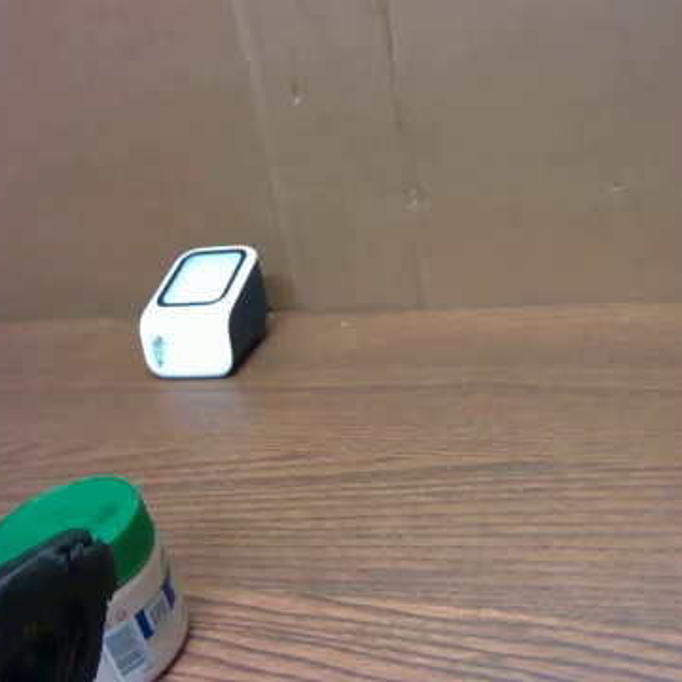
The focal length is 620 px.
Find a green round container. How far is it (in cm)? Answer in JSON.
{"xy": [97, 502], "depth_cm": 27.7}
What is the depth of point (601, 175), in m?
0.562
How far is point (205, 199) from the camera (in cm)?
66.1
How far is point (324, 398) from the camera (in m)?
0.510
